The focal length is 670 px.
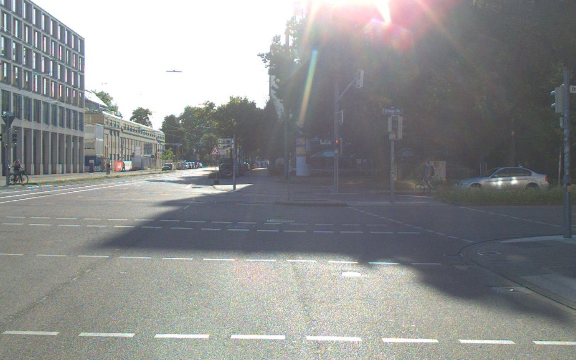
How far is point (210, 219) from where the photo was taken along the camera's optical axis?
18982mm

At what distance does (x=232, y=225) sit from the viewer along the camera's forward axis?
17.4 m

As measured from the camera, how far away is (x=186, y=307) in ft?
25.0

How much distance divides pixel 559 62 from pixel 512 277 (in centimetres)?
3444

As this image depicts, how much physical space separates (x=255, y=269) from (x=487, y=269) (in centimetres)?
371

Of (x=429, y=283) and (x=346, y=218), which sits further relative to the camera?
(x=346, y=218)

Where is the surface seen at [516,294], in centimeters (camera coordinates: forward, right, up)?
(873, 294, -141)

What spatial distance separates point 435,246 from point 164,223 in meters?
7.11

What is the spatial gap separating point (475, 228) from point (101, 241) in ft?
30.8

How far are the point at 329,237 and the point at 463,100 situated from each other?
29.9 metres

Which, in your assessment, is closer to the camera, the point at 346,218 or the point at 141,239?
the point at 141,239

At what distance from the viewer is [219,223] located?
17877 mm

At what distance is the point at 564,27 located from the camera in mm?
43364

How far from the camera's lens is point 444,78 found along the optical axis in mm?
42048

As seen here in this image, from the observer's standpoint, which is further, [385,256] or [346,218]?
[346,218]

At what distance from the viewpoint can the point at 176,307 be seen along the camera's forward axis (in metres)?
7.51

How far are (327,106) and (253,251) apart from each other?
3421 cm

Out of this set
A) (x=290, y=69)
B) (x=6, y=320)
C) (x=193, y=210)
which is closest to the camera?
(x=6, y=320)

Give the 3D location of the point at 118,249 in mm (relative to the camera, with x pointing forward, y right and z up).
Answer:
(12245, -3077, -1205)

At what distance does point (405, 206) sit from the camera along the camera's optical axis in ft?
77.2

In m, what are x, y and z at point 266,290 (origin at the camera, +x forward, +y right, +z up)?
(8.65, -0.27, -1.34)

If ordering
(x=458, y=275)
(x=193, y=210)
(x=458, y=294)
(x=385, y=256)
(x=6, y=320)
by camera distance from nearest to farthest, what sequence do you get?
(x=6, y=320)
(x=458, y=294)
(x=458, y=275)
(x=385, y=256)
(x=193, y=210)

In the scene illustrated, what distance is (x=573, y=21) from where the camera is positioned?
4290cm
